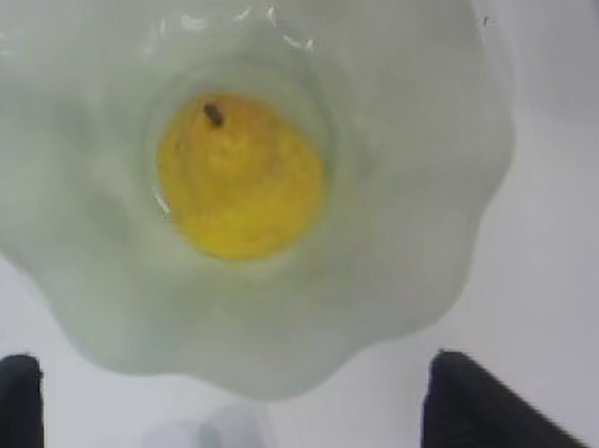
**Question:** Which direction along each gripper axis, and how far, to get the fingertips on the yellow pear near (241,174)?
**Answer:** Right 0.6 cm / down 2.4 cm / forward 19.1 cm

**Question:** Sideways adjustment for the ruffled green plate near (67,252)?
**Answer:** Left 7.4 cm

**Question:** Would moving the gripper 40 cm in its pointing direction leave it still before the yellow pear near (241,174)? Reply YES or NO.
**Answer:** NO

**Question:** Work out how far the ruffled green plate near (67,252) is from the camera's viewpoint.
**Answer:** Approx. 34.8 cm

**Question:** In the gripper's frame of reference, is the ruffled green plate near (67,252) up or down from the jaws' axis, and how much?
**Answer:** Down 7.1 cm

